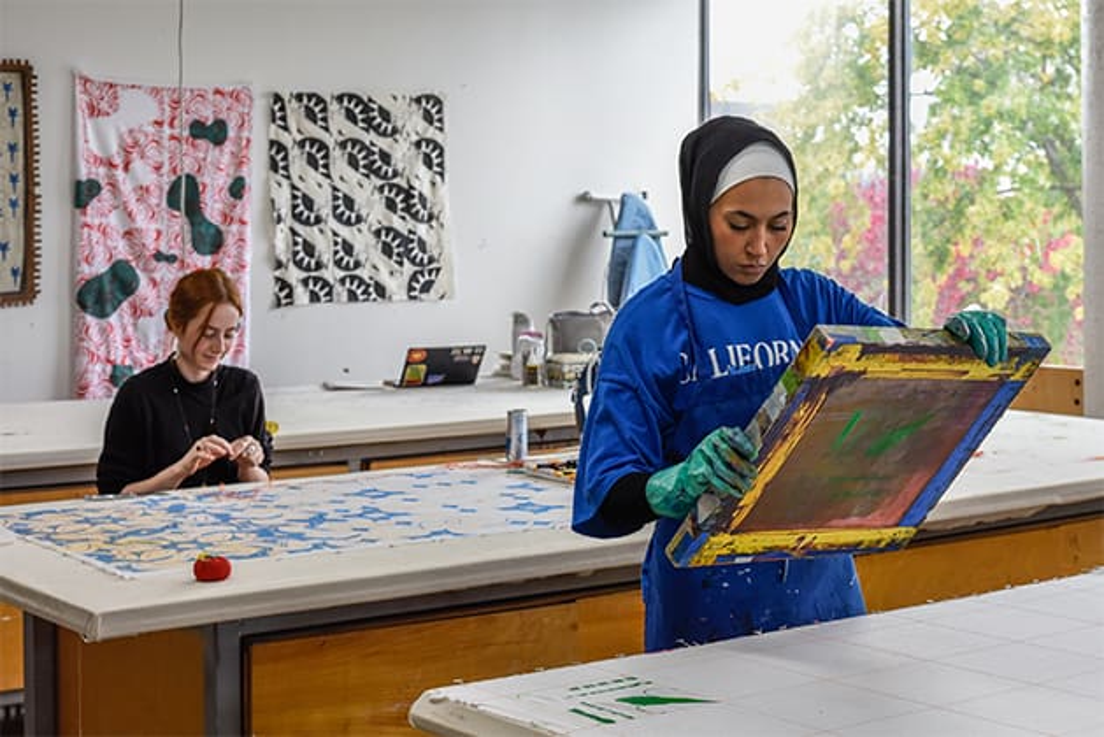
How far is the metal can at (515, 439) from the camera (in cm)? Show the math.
Endpoints: (517, 408), (516, 463)
True size ≈ 13.0 cm
Size in pixels = √((517 − 516)² + (463 − 408)²) = 55 px
Focal length ≈ 1570 px
Distance = focal length × true size / size in pixels = 1570 × 13.0 / 55 = 371.1 cm
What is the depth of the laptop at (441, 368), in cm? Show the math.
Endpoints: (402, 367), (482, 364)
True size ≈ 30.0 cm
Size in pixels = √((482 − 402)² + (367 − 364)²) = 80 px
Distance = focal length × true size / size in pixels = 1570 × 30.0 / 80 = 588.8 cm
